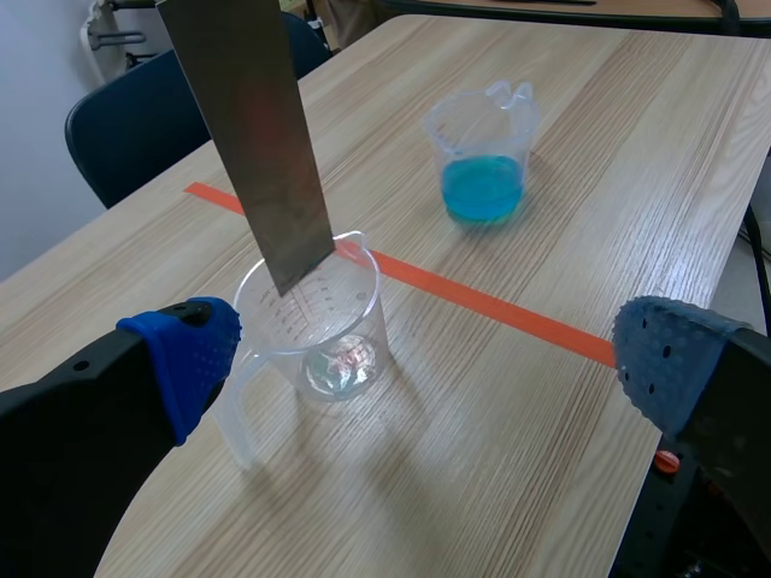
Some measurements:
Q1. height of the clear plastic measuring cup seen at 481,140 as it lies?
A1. 8.3 centimetres

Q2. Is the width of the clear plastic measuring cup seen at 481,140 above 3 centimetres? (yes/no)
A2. Yes

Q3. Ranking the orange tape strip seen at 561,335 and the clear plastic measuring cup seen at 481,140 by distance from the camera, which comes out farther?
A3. The clear plastic measuring cup

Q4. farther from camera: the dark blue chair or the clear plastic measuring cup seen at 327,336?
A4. The dark blue chair

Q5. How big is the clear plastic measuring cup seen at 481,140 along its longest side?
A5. 11.7 centimetres

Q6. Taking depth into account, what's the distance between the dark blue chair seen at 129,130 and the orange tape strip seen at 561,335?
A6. 60.7 centimetres

